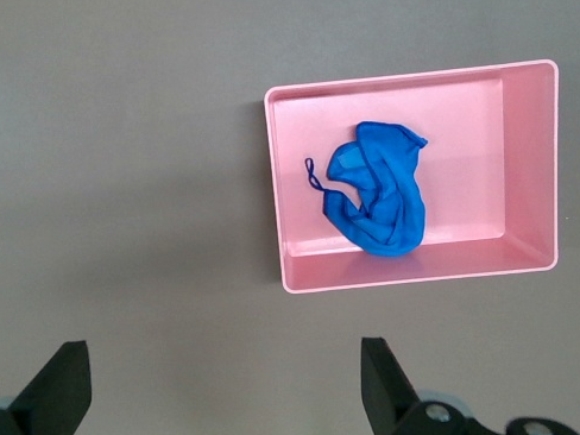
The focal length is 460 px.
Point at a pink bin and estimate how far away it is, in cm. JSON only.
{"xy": [486, 171], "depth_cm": 61.5}
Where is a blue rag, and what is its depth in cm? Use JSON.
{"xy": [378, 163], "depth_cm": 58.7}
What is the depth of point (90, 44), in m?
0.604
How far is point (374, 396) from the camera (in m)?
0.132
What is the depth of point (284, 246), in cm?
58.8
